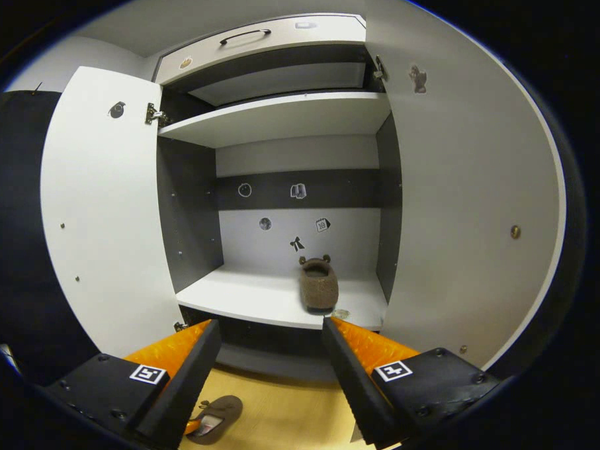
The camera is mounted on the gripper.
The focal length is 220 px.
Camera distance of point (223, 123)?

15.6 inches or so.

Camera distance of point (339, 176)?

22.4 inches or so.

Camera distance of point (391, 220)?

18.0 inches or so.

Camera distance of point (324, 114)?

15.7 inches or so.

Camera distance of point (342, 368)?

3.6 inches or so.

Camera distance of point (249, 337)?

21.0 inches or so.

